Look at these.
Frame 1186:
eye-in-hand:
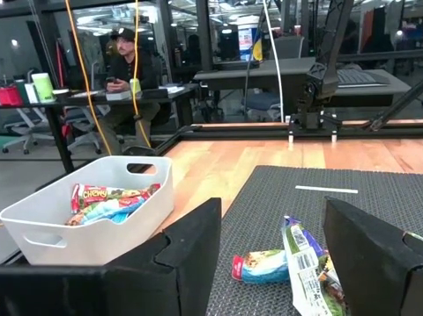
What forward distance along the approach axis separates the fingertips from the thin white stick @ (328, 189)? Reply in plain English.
Roughly 35.0 cm.
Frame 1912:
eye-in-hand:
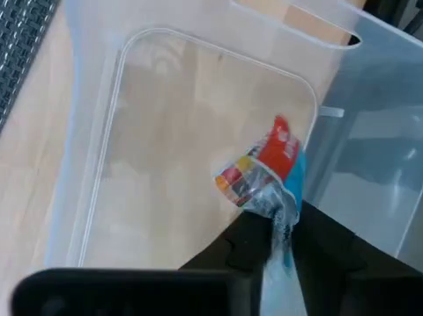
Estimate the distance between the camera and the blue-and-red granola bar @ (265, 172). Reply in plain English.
It's about 9.2 cm away.
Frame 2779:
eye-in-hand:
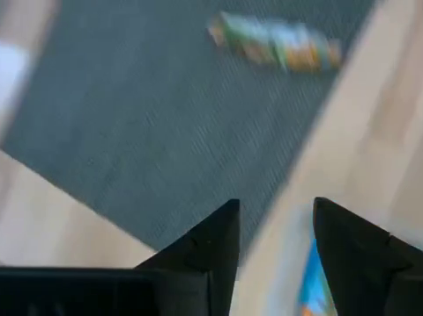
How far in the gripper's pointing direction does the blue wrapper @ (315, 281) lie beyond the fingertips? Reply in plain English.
12.3 cm more.
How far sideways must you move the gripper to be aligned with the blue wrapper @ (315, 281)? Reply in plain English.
Around 6.1 cm to the right.
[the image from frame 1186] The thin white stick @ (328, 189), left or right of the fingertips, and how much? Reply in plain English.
Close to 14.0 cm to the right.
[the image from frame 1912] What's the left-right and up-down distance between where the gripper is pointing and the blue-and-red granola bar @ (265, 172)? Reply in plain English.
It needs 0.3 cm to the left and 2.1 cm up.
